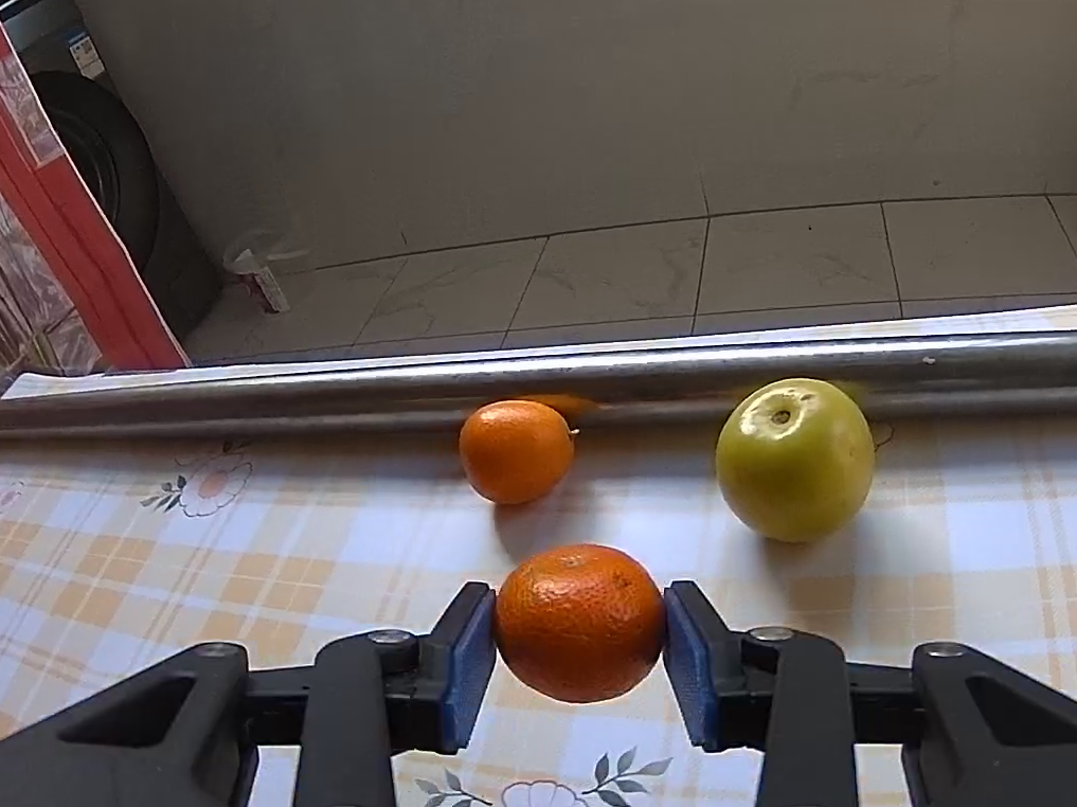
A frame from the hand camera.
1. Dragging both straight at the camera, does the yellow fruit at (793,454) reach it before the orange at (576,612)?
no
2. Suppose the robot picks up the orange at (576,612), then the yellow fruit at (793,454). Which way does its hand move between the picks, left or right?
right
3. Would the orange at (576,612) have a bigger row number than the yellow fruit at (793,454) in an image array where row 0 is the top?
yes
